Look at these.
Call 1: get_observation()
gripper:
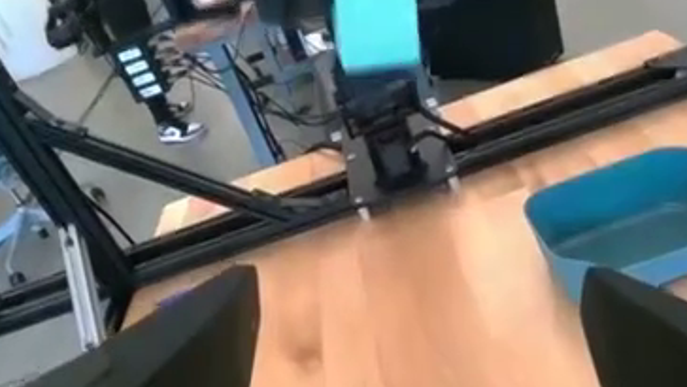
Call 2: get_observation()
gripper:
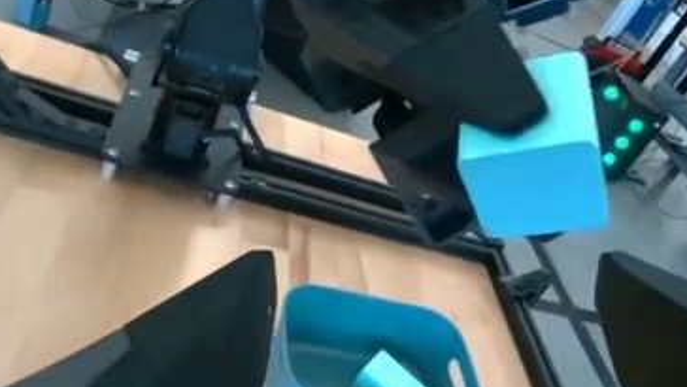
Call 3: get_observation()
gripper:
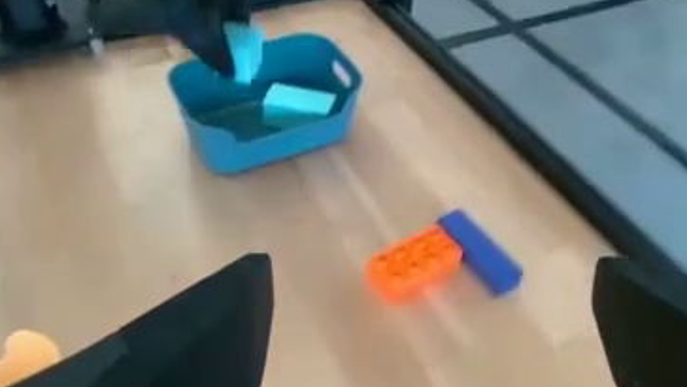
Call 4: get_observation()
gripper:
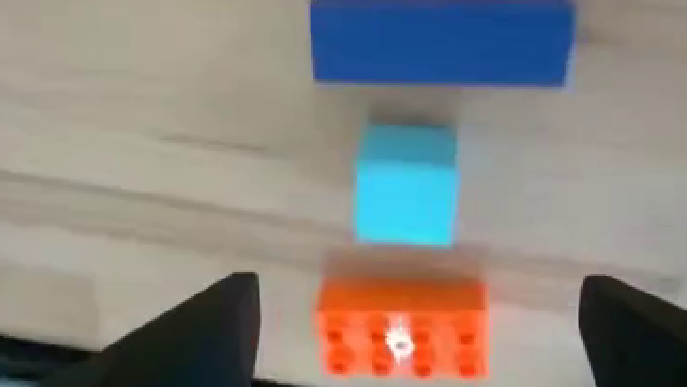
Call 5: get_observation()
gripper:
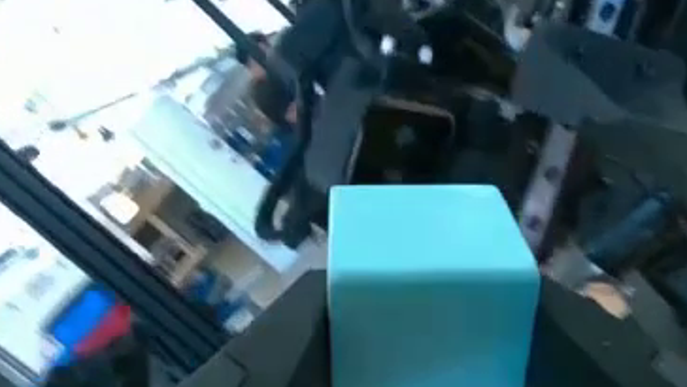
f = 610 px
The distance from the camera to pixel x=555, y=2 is 22 centimeters.
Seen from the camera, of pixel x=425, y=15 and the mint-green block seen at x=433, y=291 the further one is pixel x=425, y=15.
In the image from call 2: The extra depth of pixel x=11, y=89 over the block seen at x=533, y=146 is 38 centimeters.
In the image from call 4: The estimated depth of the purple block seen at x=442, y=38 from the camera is 17 centimeters.
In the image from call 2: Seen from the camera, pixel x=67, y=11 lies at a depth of 200 centimeters.
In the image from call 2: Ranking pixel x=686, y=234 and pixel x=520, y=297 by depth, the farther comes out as pixel x=686, y=234.
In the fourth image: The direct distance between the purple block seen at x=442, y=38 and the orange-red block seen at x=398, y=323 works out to 11 centimeters.
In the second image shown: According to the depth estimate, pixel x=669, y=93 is 356 centimeters from the camera.
